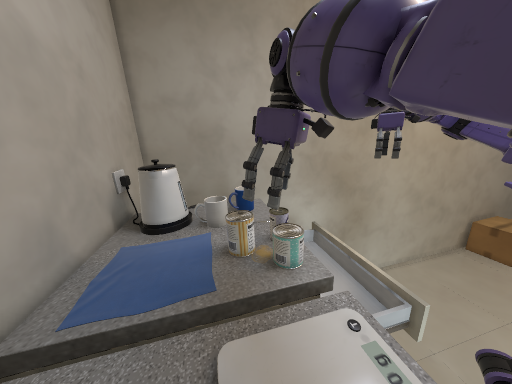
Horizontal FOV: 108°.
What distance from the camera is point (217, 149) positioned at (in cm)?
107.6

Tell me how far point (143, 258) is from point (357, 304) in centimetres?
50.3

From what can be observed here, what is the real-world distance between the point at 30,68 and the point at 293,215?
1.260 m

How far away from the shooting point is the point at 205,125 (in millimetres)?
1029

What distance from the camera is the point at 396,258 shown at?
1.692 meters

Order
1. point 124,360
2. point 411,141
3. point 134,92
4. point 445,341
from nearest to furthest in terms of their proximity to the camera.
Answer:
1. point 124,360
2. point 134,92
3. point 445,341
4. point 411,141

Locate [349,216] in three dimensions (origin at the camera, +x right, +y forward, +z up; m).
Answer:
(0.728, 1.438, -0.191)

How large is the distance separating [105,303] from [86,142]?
0.468 metres

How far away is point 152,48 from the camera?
89.0 centimetres

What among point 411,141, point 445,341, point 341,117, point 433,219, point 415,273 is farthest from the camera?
point 433,219

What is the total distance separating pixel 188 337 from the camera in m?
0.283

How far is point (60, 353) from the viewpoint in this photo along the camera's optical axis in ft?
0.951

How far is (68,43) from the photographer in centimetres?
52.3

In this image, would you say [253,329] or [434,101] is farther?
[253,329]

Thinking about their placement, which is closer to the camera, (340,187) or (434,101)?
(434,101)

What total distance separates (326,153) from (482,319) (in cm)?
143.3

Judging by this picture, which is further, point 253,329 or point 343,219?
point 343,219

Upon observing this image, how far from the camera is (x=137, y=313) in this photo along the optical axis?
326 mm

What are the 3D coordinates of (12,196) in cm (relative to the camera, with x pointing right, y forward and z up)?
(-43.8, 33.3, -0.8)

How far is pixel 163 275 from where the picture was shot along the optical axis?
0.420 m

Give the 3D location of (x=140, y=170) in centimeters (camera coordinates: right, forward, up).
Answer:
(-37.1, 59.3, 6.9)

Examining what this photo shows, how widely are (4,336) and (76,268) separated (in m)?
0.173

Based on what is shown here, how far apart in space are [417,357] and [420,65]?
1498 mm
